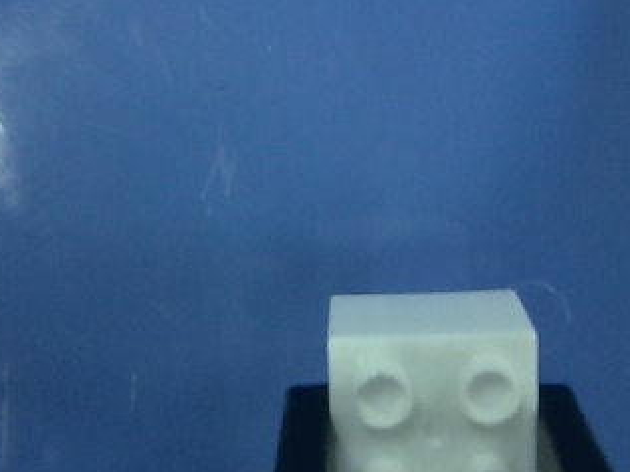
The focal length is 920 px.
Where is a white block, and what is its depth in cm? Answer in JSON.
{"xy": [432, 371], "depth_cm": 14.1}
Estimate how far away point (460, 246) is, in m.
0.177
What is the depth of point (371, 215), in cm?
17.5
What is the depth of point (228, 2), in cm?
16.8
